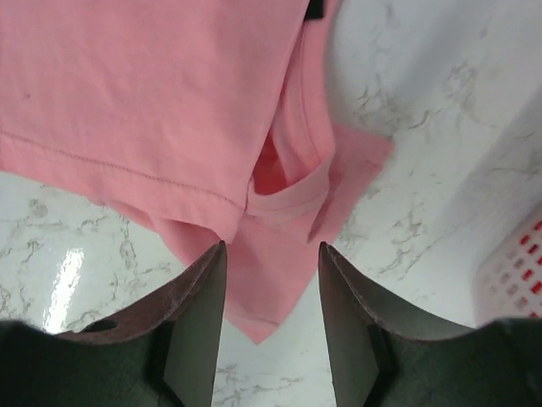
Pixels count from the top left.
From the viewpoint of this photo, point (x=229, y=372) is 298mm away.
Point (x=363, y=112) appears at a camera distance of 210mm.
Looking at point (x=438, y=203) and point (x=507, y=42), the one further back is point (x=438, y=203).
